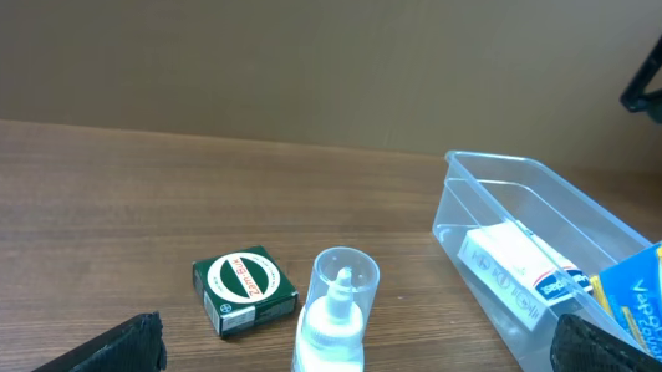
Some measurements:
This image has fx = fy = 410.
Measured from the camera, is the bottle closer or farther than the green box at (244, 289)?
Closer.
Is the green box at (244, 289) narrow enough to fit in the gripper, which opens to 15 centimetres? (yes/no)
Yes.
To bring the green box at (244, 289) to the container at (526, 202), is the motion to the right or to the left in the image?
Right.
To end up at the bottle, should the container at (526, 202) be nudged left or right?
Left.
Does sliding the green box at (244, 289) across to the container at (526, 202) bring it closer to the camera or take it farther from the camera?
Farther.
Up or down in the image: which way must the green box at (244, 289) move to reach the container at (526, 202)?
Up.
